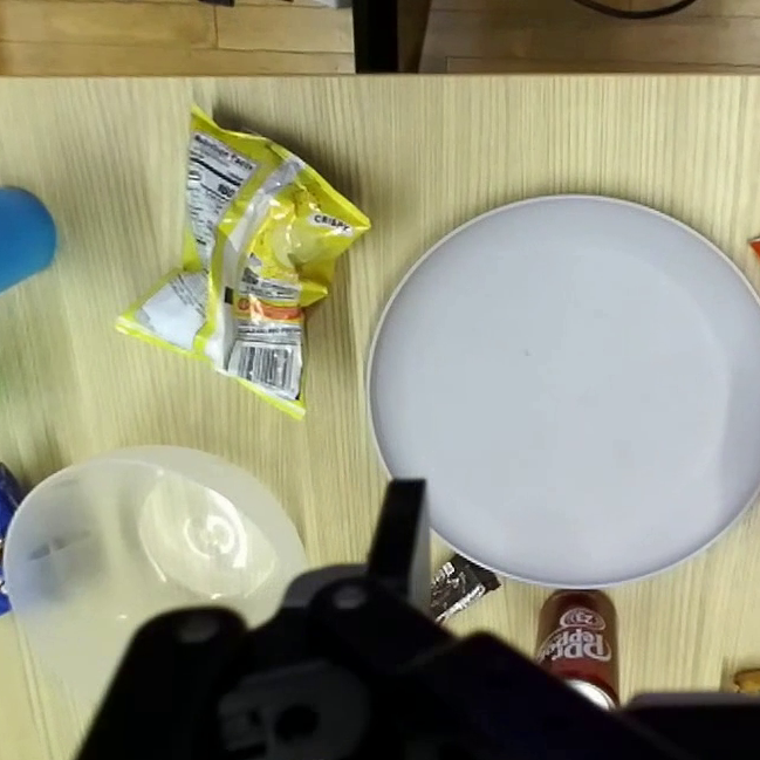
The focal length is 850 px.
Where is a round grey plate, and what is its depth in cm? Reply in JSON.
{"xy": [579, 388], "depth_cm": 55.2}
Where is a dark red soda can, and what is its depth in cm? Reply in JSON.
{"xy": [579, 638], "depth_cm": 54.8}
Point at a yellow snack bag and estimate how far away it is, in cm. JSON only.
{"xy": [250, 264], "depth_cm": 51.2}
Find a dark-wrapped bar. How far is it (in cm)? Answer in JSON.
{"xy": [460, 586], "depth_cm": 59.4}
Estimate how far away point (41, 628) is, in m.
0.58
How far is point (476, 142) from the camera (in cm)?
50.9
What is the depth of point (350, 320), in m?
0.56
